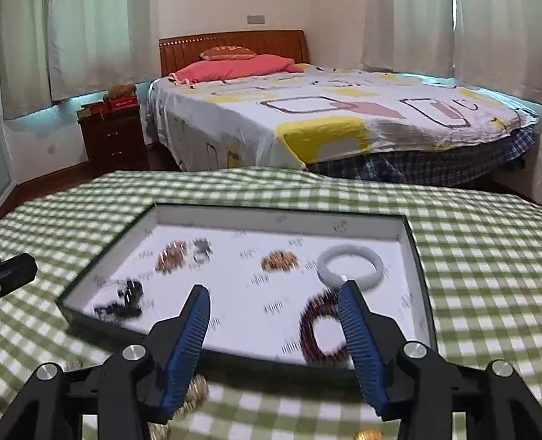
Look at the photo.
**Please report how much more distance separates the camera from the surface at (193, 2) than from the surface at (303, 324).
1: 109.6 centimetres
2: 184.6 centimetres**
2

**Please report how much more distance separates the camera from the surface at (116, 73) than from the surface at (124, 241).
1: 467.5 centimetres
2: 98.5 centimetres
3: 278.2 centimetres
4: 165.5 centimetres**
4

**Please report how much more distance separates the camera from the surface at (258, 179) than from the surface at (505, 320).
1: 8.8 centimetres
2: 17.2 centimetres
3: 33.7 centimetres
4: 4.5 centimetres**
3

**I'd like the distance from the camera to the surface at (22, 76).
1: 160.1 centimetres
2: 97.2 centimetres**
1

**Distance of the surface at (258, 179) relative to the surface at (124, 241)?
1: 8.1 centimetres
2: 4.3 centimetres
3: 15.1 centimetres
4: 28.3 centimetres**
4

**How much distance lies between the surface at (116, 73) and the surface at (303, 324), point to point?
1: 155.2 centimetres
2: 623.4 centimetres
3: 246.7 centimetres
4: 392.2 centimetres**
3

